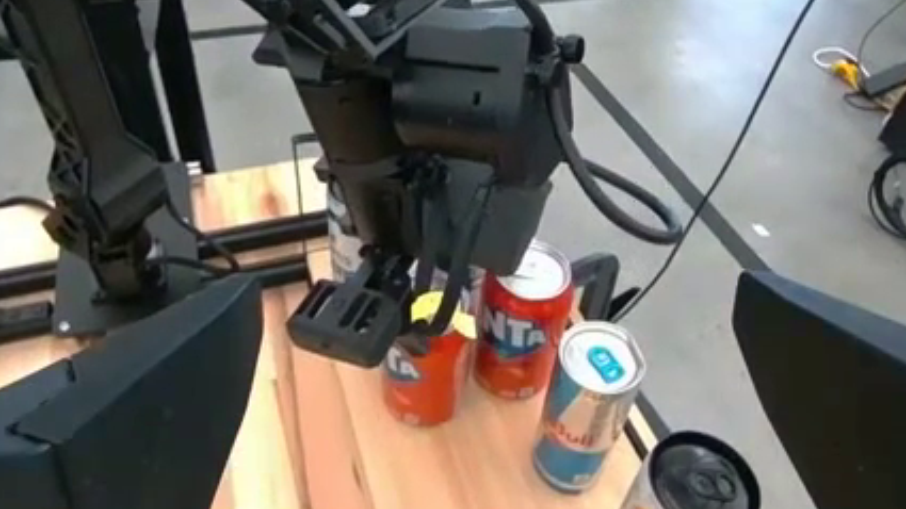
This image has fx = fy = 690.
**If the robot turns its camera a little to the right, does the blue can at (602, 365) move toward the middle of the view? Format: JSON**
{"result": "yes"}

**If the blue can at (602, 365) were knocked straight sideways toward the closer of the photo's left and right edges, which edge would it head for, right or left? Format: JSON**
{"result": "right"}

